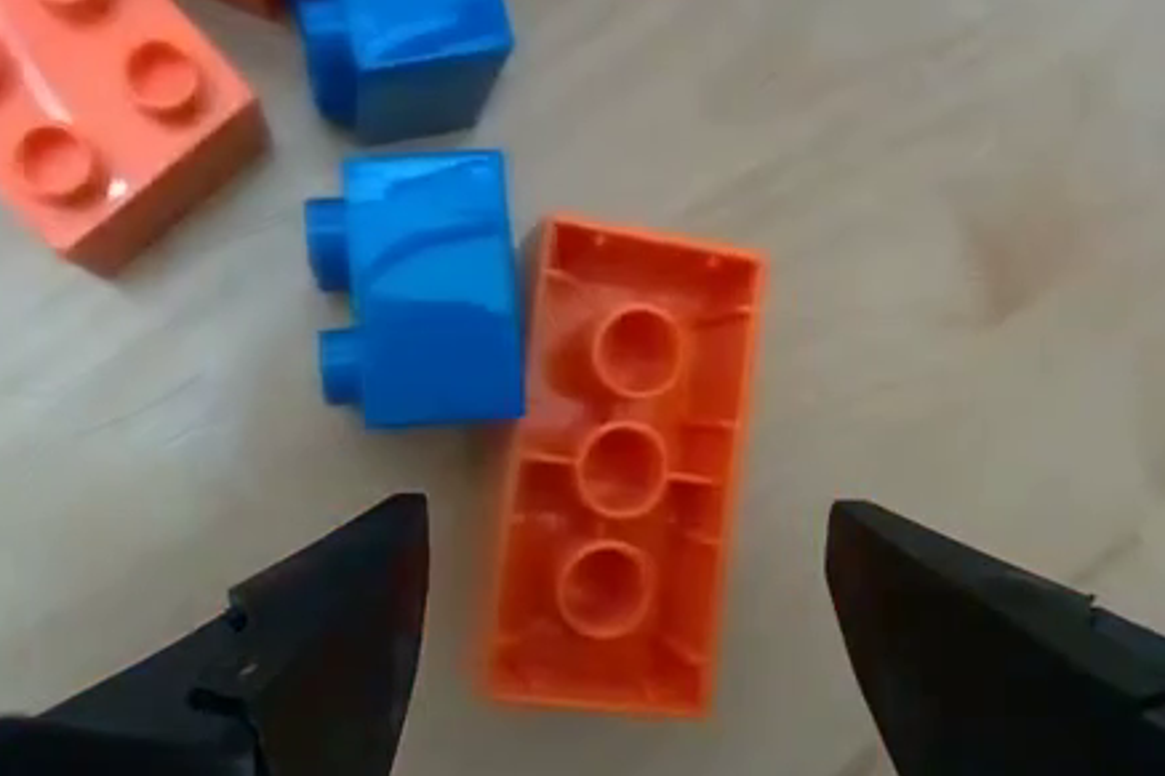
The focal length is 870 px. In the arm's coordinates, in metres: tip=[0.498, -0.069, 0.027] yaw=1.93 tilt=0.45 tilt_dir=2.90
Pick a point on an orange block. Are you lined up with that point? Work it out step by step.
Orange block: at (646, 310)
Going straight down, the gripper lands at: (614, 541)
Gap right in the image ≈ 0.004 m
Gap up in the image ≈ 0.030 m
Image right, in the arm's axes = (cos(yaw), sin(yaw)) = (cos(1.93), sin(1.93)) = (-0.352, 0.936)
Image up, in the arm's axes = (-sin(yaw), cos(yaw)) = (-0.936, -0.352)
Move = gap right × image right + gap up × image up = 0.004 × (-0.352, 0.936) + 0.030 × (-0.936, -0.352) = (-0.029, -0.007) m
Target = tip + move = (0.498, -0.069) + (-0.029, -0.007) = (0.469, -0.076) m
Length of the move = √((-0.029)² + (-0.007)²) = 0.030 m
Lined up (within 0.02 m)? 0.030 ≥ 0.02, so no
